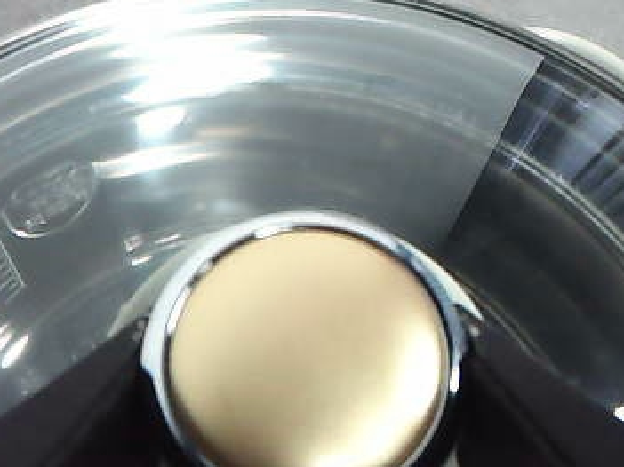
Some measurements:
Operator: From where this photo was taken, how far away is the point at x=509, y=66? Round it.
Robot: about 8 inches
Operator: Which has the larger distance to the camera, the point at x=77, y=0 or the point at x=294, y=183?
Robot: the point at x=77, y=0
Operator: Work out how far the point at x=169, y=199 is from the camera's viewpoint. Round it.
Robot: about 8 inches
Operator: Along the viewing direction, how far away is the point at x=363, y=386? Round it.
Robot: about 4 inches
